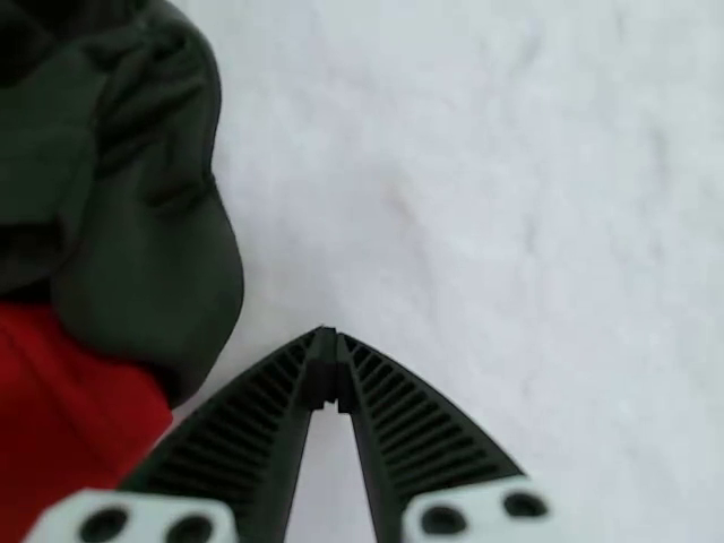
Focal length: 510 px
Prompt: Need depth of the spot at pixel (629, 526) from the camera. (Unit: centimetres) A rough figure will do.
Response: 13 centimetres

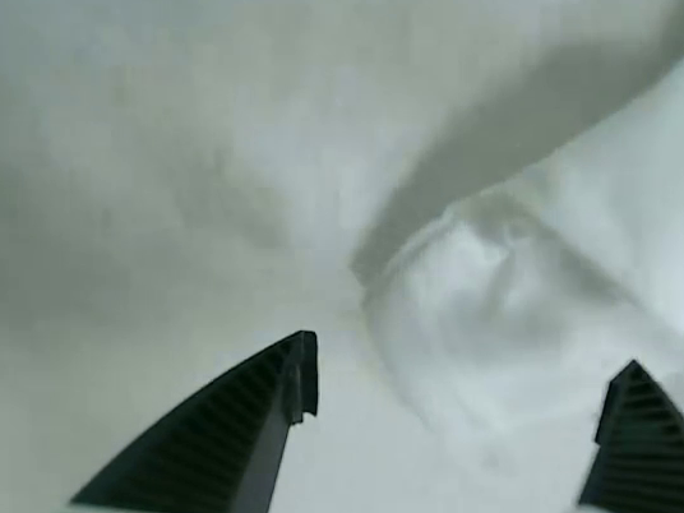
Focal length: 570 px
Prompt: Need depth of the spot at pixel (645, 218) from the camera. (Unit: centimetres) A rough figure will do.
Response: 12 centimetres

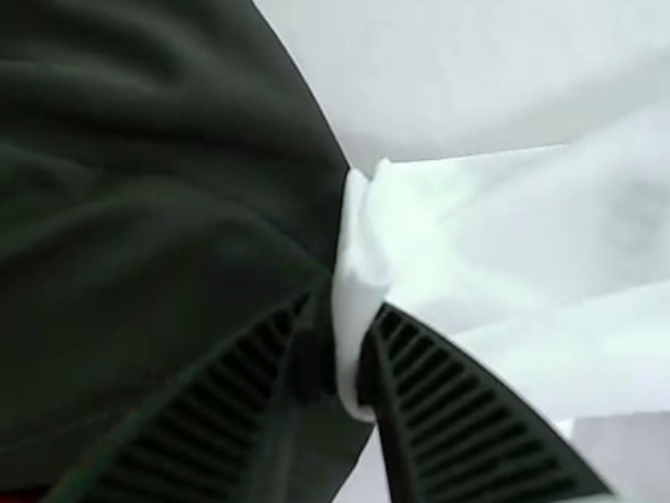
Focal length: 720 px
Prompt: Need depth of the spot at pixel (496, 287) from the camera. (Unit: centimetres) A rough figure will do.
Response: 17 centimetres

